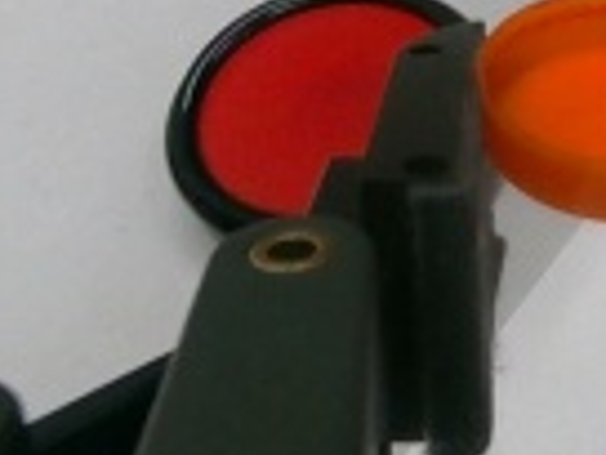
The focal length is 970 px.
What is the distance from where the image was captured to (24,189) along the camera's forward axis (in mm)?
228

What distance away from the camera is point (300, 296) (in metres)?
0.08

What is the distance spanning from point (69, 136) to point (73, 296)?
0.139 ft

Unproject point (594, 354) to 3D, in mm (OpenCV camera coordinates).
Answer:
(53, 23, 170)

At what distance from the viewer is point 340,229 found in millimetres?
84

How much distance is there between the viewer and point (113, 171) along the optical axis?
0.22 meters

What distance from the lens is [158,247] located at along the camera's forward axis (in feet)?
0.69

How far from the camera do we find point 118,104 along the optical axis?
0.23 m

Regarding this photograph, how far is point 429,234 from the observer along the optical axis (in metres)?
0.08

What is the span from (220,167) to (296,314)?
0.423 ft

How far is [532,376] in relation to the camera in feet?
0.56

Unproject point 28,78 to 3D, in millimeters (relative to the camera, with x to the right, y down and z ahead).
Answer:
(-61, -35, 246)

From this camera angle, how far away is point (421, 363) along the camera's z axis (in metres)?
0.09

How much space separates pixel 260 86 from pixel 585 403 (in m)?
0.09

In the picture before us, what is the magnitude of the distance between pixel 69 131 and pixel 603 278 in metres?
0.12

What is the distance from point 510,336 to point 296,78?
72 millimetres

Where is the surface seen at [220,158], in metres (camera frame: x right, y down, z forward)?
(-0.015, -0.014, 0.201)
